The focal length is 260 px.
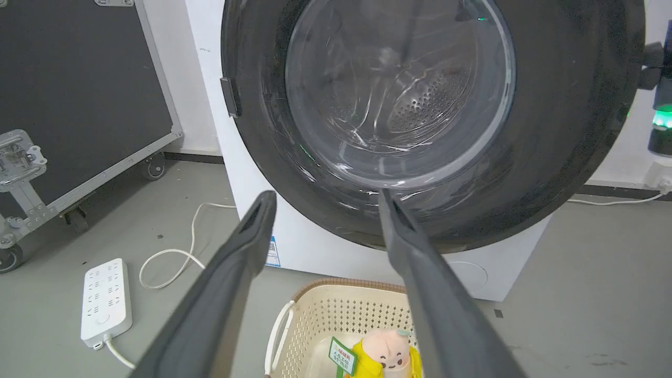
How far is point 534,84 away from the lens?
302 mm

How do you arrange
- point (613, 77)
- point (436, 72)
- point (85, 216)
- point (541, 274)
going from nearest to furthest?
1. point (613, 77)
2. point (436, 72)
3. point (541, 274)
4. point (85, 216)

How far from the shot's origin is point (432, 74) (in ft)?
1.260

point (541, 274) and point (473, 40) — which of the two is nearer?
point (473, 40)

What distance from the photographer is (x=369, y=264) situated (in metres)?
0.578

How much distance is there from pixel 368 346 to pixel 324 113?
382 mm

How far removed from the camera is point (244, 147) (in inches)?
18.97

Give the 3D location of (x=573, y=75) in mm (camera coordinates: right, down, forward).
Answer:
(277, -124, 278)

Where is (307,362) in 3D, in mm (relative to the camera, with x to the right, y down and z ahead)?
(-47, 338, 477)

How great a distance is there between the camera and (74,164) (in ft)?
2.476

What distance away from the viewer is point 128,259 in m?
0.746

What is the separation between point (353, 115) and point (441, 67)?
155mm

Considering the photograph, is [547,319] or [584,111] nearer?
[584,111]

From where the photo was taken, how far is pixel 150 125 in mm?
1021

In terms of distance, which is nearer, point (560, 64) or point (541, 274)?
point (560, 64)

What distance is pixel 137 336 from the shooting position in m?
0.550

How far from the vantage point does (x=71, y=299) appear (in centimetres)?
63.3

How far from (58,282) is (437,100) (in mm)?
1056

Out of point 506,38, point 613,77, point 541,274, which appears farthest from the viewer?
point 541,274

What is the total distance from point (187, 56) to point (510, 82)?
1.098 m

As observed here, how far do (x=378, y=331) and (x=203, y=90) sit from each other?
3.547 ft

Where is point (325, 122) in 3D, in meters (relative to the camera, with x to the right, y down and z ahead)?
(-0.012, -0.107, 0.456)

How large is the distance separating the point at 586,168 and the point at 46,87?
1173 millimetres
